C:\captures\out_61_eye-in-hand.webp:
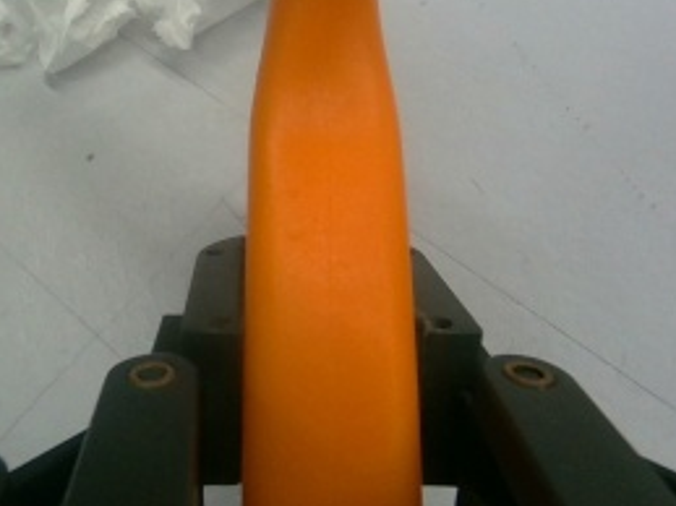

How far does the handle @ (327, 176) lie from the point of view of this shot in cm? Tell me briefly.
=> Around 8.4 cm.
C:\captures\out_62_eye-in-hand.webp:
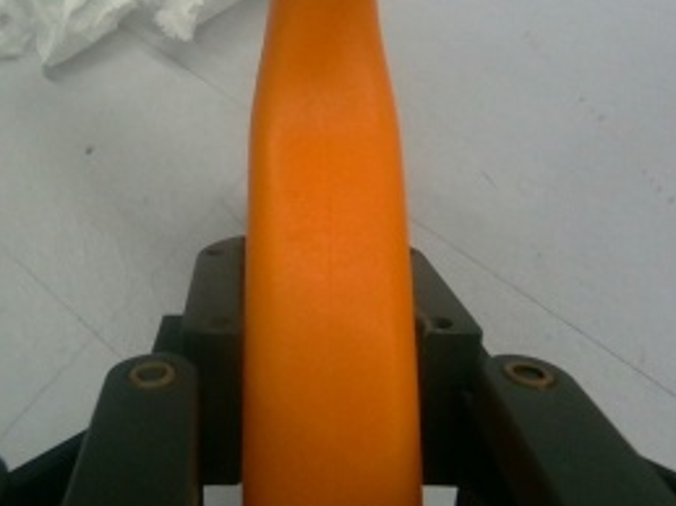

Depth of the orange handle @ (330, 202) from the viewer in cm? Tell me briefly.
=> Its depth is about 8.0 cm.
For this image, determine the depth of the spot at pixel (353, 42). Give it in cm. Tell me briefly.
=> Somewhere near 8.7 cm.
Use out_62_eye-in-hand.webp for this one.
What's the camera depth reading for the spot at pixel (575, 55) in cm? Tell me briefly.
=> Somewhere near 21.4 cm.
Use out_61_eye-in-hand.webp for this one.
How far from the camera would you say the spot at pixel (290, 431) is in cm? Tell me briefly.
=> Close to 7.2 cm.
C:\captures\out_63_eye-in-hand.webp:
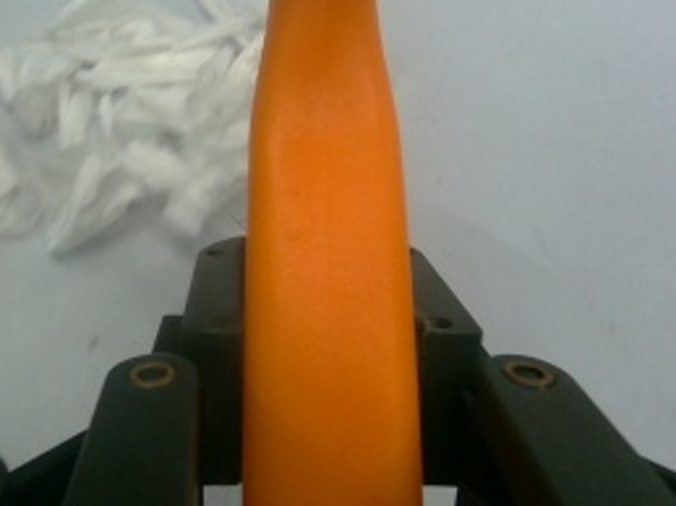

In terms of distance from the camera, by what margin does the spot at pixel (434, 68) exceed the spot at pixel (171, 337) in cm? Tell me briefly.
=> 16.5 cm behind.
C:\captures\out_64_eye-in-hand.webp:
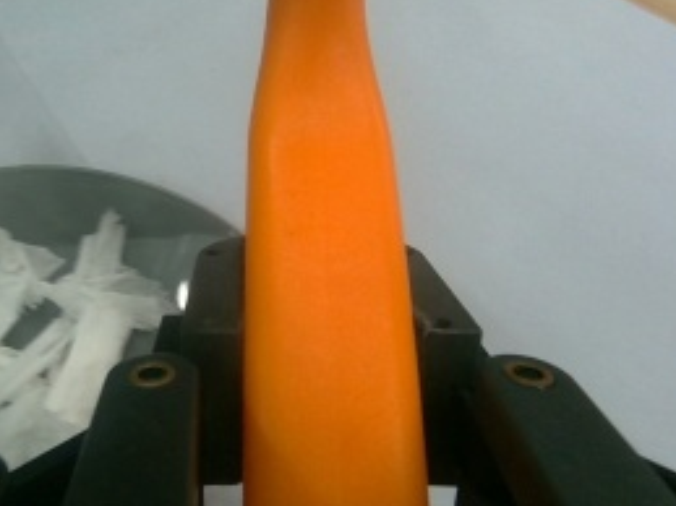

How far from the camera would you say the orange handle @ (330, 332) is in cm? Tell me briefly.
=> I'd say 7.6 cm.
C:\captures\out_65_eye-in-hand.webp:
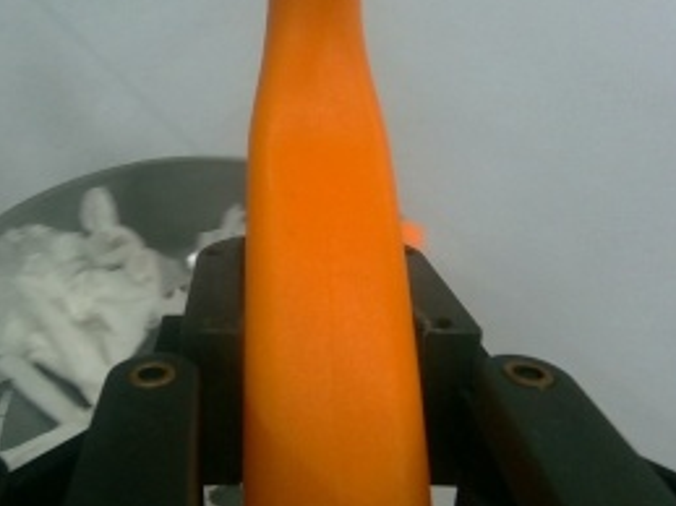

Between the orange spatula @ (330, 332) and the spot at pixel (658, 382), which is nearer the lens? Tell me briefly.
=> That would be the orange spatula @ (330, 332).
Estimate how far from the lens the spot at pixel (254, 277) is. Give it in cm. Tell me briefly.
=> Around 8.1 cm.
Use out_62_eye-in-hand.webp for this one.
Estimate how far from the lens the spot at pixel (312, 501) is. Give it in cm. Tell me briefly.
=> Around 6.8 cm.
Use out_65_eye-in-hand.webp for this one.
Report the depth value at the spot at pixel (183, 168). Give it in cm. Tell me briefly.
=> It's roughly 19.6 cm from the lens.
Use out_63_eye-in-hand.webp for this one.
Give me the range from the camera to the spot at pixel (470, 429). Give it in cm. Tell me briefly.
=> Somewhere near 7.9 cm.
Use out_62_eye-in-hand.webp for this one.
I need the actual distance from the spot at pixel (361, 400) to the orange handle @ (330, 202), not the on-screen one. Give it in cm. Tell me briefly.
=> It's about 2.7 cm.
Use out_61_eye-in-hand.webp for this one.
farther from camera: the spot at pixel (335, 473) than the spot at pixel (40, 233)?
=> no
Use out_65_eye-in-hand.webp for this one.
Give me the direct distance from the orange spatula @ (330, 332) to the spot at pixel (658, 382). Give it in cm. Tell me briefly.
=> About 15.0 cm apart.
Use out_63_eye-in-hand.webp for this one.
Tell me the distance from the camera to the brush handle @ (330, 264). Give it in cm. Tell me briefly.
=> Roughly 7.9 cm.
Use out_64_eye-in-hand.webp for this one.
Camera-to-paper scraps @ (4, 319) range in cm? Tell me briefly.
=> Its depth is about 20.3 cm.
